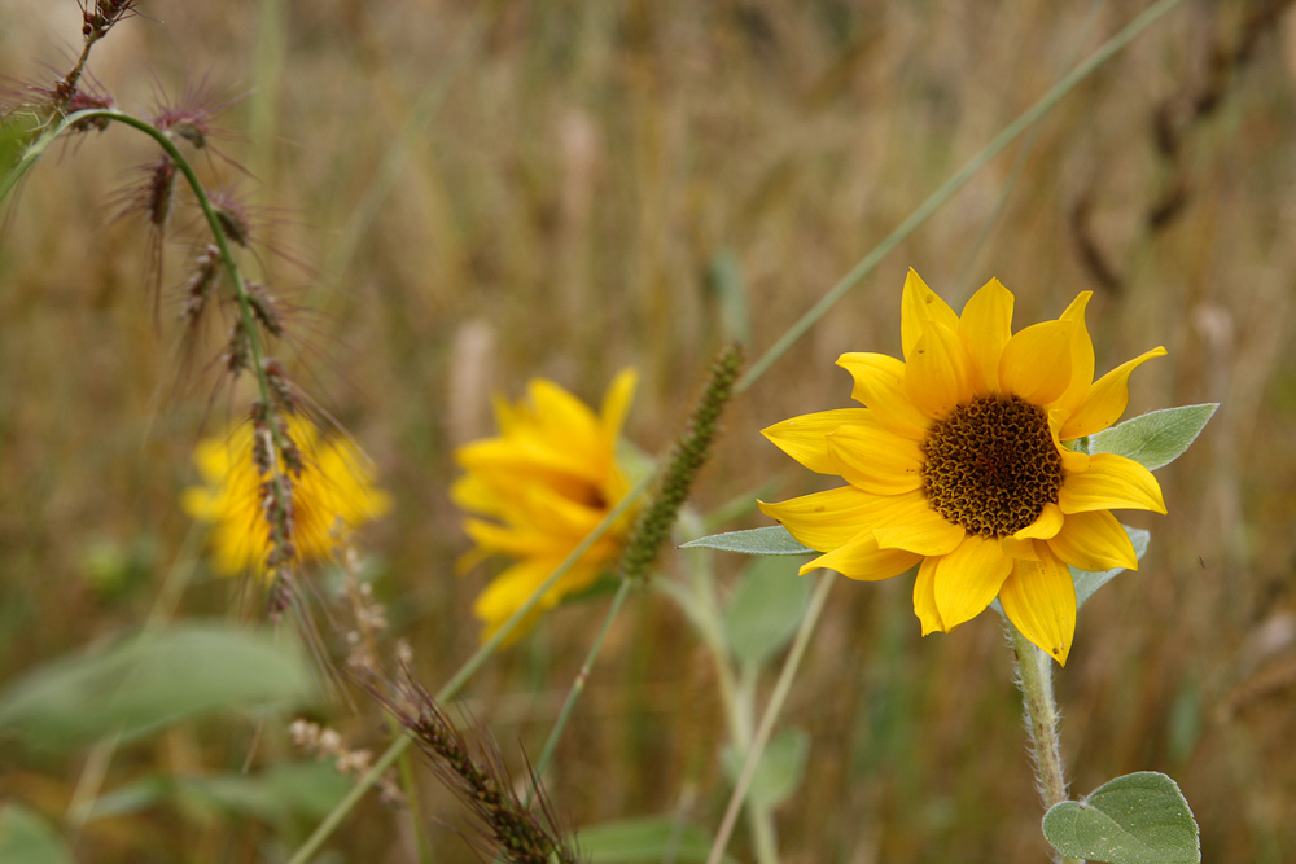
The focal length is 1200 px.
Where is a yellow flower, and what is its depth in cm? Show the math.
Position in the image: (971, 465)
Opposite edges: (765, 434), (1150, 473)
Size in the image = sqrt((1150 - 765)^2 + (473 - 434)^2) = 387 px
Actual size ≈ 8.4 cm
Depth = focal length * actual size / size in the image = 1200 * 8.4 / 387 = 26.0 cm
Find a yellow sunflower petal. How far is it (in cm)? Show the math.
Position in the image: (828, 516)
Opposite edges: (762, 512), (893, 507)
Size in the image = sqrt((893 - 762)^2 + (512 - 507)^2) = 131 px
Actual size ≈ 2.8 cm
Depth = focal length * actual size / size in the image = 1200 * 2.8 / 131 = 25.6 cm
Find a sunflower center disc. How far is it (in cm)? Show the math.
Position in the image: (992, 465)
Opposite edges: (948, 518), (1040, 407)
Size in the image = sqrt((1040 - 948)^2 + (518 - 407)^2) = 144 px
Actual size ≈ 3.2 cm
Depth = focal length * actual size / size in the image = 1200 * 3.2 / 144 = 26.7 cm
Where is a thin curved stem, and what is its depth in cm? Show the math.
Position in the image: (222, 248)
Opposite edges: (97, 112), (284, 539)
Size in the image = sqrt((284 - 97)^2 + (539 - 112)^2) = 466 px
Actual size ≈ 10.4 cm
Depth = focal length * actual size / size in the image = 1200 * 10.4 / 466 = 26.8 cm
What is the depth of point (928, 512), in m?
0.264
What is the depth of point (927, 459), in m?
0.273
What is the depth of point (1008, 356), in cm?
26.1
